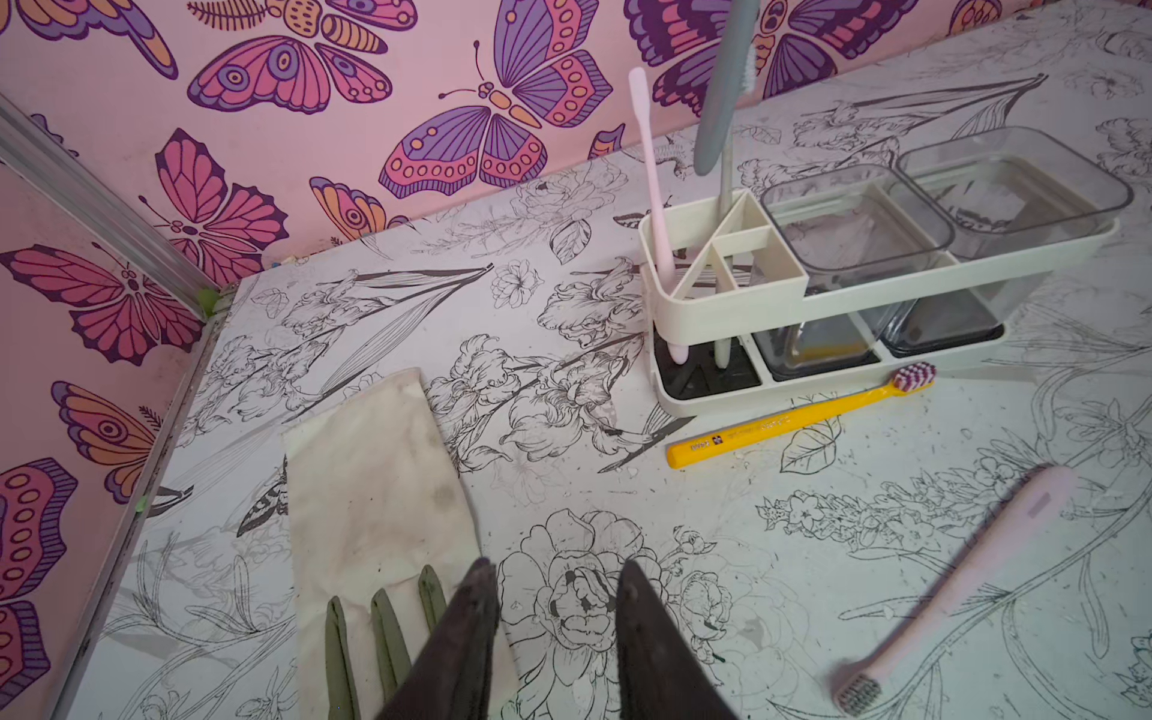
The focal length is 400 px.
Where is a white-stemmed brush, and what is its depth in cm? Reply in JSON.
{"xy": [726, 180], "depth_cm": 25.0}
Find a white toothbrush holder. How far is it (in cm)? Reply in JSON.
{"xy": [933, 276], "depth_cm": 20.7}
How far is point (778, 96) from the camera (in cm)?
50.6
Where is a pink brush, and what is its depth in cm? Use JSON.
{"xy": [650, 175], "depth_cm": 23.9}
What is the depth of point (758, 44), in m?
0.49
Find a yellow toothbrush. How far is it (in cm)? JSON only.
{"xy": [791, 422], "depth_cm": 27.2}
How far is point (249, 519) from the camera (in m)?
0.32
